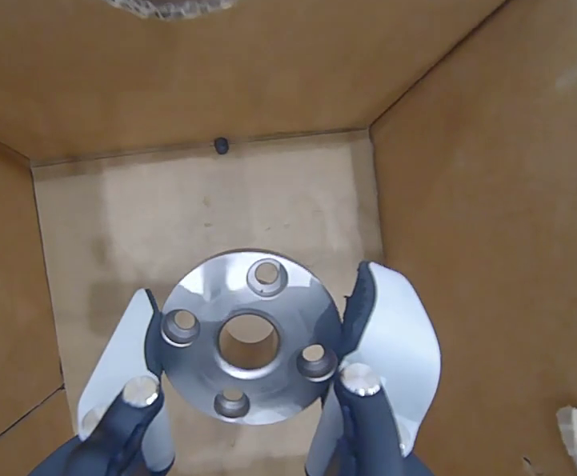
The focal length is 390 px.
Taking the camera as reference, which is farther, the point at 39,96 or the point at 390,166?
the point at 390,166

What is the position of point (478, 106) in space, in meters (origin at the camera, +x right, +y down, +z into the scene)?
(0.074, -0.051, 0.168)

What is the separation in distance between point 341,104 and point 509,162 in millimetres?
93

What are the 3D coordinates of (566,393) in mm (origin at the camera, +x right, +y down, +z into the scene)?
(96, 53, 133)

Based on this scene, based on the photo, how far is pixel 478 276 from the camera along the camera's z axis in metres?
0.175

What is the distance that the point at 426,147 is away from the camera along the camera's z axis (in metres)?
0.206

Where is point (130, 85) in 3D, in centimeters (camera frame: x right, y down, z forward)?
(-6.6, -6.3, 15.9)

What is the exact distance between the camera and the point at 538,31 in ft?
0.448

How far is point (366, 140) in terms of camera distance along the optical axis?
0.264 meters

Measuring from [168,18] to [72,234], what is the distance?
157 mm

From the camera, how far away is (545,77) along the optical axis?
0.445 feet

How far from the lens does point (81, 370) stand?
22.2 centimetres

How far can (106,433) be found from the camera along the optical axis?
0.071 meters

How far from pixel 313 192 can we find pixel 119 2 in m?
0.160

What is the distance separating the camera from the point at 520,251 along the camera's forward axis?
0.498ft

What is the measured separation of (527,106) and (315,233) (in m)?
0.135

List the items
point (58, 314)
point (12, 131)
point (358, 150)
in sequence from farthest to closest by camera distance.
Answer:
point (358, 150) → point (58, 314) → point (12, 131)

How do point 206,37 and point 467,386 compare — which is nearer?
point 206,37

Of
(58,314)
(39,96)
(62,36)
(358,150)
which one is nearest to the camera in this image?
(62,36)

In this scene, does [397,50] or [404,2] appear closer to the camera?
[404,2]

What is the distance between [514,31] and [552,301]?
0.093 m

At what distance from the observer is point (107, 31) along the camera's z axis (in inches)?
4.91

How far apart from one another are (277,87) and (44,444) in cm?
22.2
